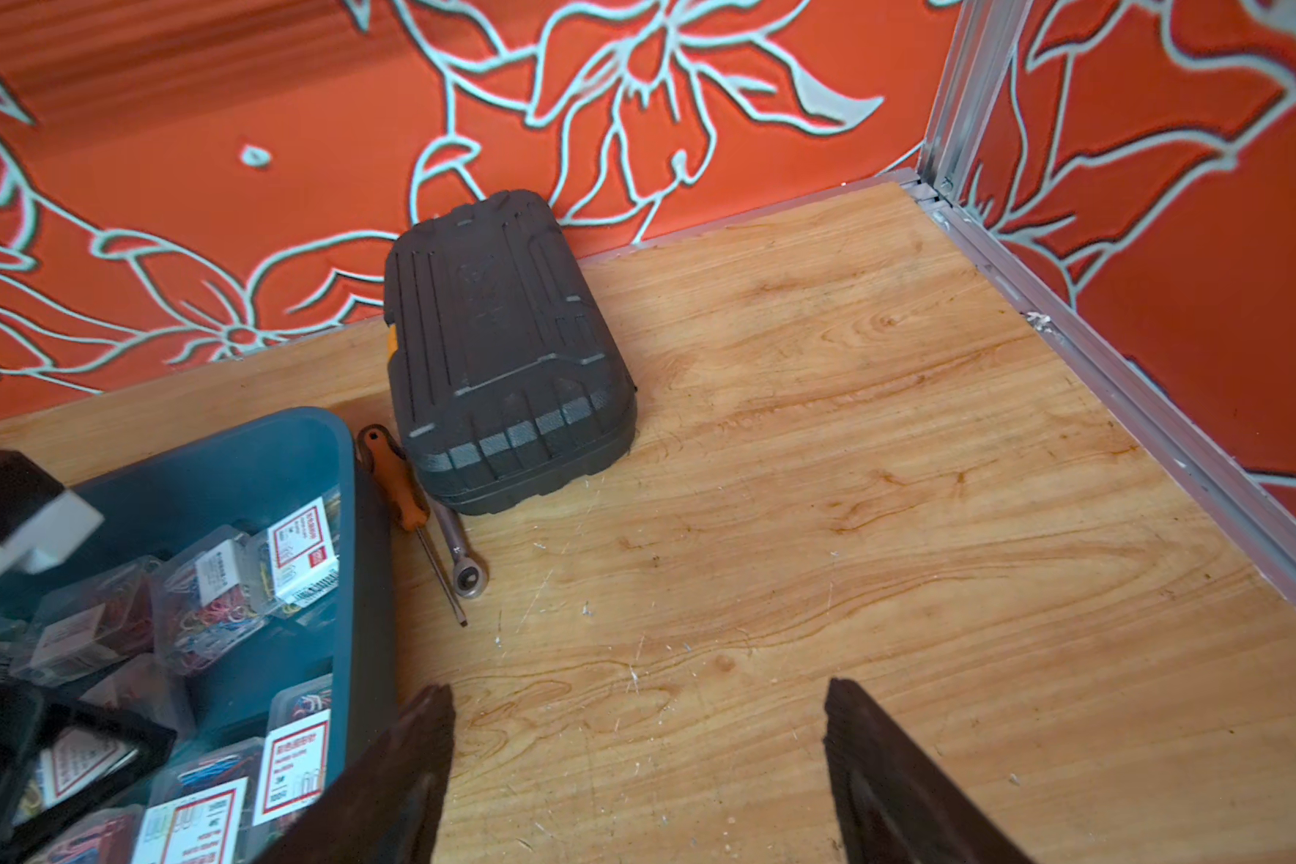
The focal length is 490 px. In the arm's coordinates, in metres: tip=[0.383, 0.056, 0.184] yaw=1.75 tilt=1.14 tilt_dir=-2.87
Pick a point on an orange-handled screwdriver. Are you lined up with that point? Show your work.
Orange-handled screwdriver: pixel (398, 486)
Going straight down, the gripper lands at: (710, 789)
Error right in the image ≈ -0.193 m
Error up in the image ≈ 0.154 m
Image right, in the arm's axes = (cos(yaw), sin(yaw)) = (cos(1.75), sin(1.75)) = (-0.178, 0.984)
Image up, in the arm's axes = (-sin(yaw), cos(yaw)) = (-0.984, -0.178)
Move = error right × image right + error up × image up = -0.193 × (-0.178, 0.984) + 0.154 × (-0.984, -0.178) = (-0.117, -0.217) m
New position = tip + move = (0.383, 0.056) + (-0.117, -0.217) = (0.266, -0.161) m
Length of the move = √((-0.117)² + (-0.217)²) = 0.247 m
Lined up (within 0.02 m)? 0.247 ≥ 0.02, so no
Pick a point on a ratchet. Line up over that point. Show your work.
Ratchet: pixel (462, 557)
Going straight down, the gripper lands at: (710, 789)
Error right in the image ≈ -0.143 m
Error up in the image ≈ 0.110 m
Image right, in the arm's axes = (cos(yaw), sin(yaw)) = (cos(1.75), sin(1.75)) = (-0.178, 0.984)
Image up, in the arm's axes = (-sin(yaw), cos(yaw)) = (-0.984, -0.178)
Move = error right × image right + error up × image up = -0.143 × (-0.178, 0.984) + 0.110 × (-0.984, -0.178) = (-0.083, -0.160) m
New position = tip + move = (0.383, 0.056) + (-0.083, -0.160) = (0.300, -0.104) m
Length of the move = √((-0.083)² + (-0.160)²) = 0.180 m
Lined up before the move (within 0.02 m)? 0.180 ≥ 0.02, so no
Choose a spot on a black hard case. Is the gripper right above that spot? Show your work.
Black hard case: pixel (501, 357)
Going straight down, the gripper lands at: (710, 789)
Error right in the image ≈ -0.108 m
Error up in the image ≈ 0.201 m
Image right, in the arm's axes = (cos(yaw), sin(yaw)) = (cos(1.75), sin(1.75)) = (-0.178, 0.984)
Image up, in the arm's axes = (-sin(yaw), cos(yaw)) = (-0.984, -0.178)
Move = error right × image right + error up × image up = -0.108 × (-0.178, 0.984) + 0.201 × (-0.984, -0.178) = (-0.179, -0.142) m
New position = tip + move = (0.383, 0.056) + (-0.179, -0.142) = (0.204, -0.086) m
Length of the move = √((-0.179)² + (-0.142)²) = 0.228 m
Lined up (within 0.02 m)? 0.228 ≥ 0.02, so no
